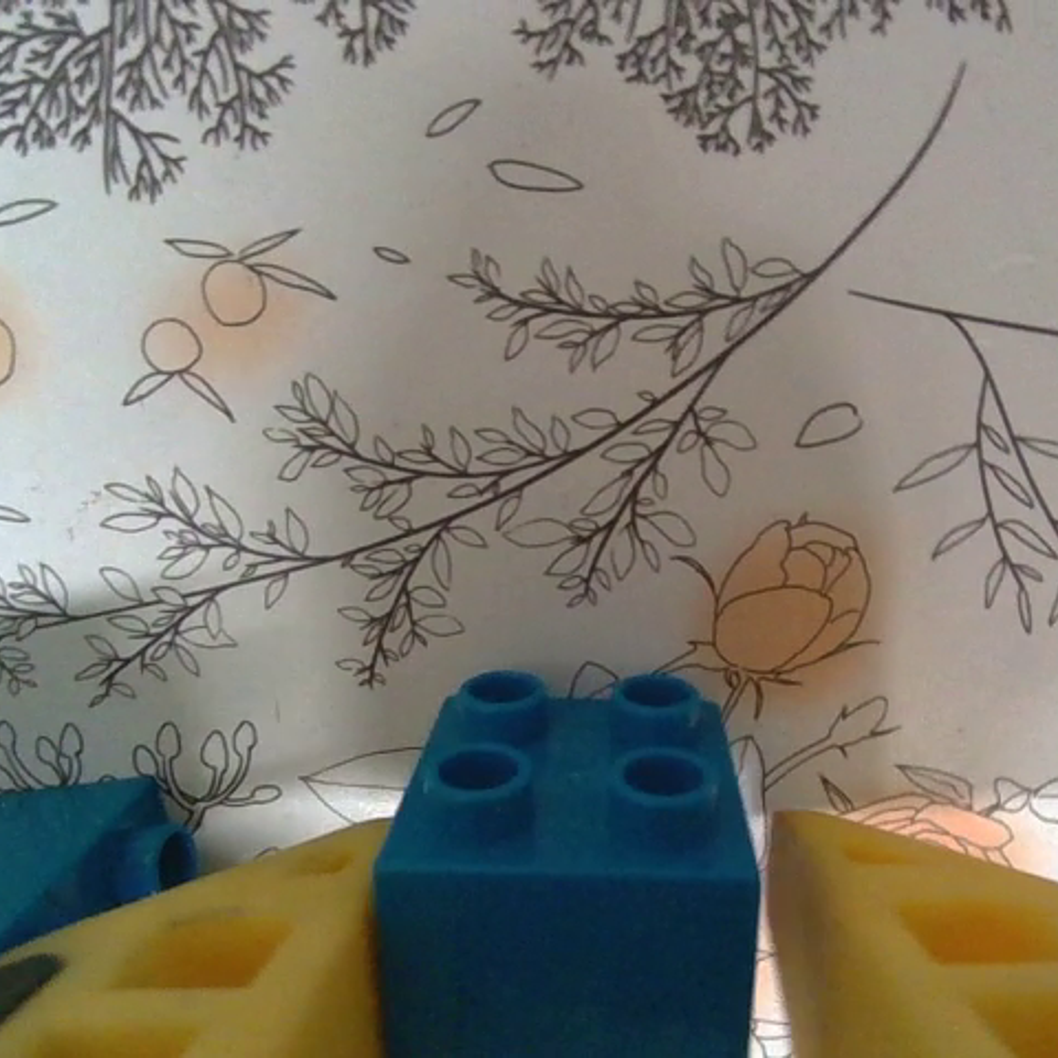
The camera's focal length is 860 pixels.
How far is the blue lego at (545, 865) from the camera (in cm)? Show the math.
Real span: about 3.1 cm
Edge pixels: (375, 865), (757, 865)
Span in the image = 757 - 375 = 382 px
Distance = focal length * real span / span in the image = 860 * 3.1 / 382 = 7.0 cm
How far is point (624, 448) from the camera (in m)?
0.09
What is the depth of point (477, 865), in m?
0.07
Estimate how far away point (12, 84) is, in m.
0.08
